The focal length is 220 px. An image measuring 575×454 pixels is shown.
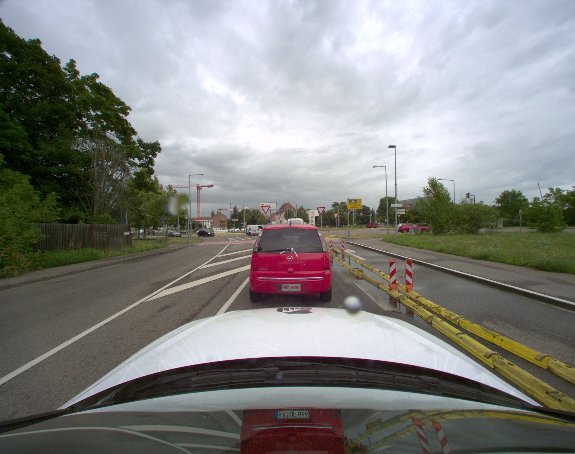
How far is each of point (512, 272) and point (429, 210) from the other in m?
17.5

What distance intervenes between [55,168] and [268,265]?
1739 centimetres

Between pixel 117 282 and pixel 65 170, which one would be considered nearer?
pixel 117 282

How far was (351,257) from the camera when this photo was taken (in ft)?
33.4

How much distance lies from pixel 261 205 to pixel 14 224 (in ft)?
55.1

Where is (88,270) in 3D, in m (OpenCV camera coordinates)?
(-8.91, 1.94, 9.44)

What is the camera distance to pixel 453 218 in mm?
21260

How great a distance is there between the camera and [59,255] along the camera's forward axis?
33.5ft

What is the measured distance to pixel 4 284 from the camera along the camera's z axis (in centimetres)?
681

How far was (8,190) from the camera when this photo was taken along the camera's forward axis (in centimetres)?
1046

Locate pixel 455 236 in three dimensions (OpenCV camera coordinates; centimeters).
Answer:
(1401, 92, 1840)

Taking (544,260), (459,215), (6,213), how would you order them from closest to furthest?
(544,260) → (6,213) → (459,215)

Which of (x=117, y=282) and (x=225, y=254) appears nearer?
(x=117, y=282)

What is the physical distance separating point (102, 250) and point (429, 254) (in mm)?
18356

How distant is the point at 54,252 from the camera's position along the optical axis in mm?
10496

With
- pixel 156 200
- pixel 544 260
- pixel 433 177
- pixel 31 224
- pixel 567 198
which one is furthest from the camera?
pixel 567 198

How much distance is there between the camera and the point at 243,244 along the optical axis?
2016cm

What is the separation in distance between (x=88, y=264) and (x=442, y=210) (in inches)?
1088

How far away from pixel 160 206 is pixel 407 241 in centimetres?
3576

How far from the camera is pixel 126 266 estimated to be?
10151 mm

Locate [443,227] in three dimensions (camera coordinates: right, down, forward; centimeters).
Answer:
(1519, 20, 2152)

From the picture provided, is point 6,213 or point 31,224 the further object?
point 31,224

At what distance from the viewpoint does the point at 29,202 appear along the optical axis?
11052 mm
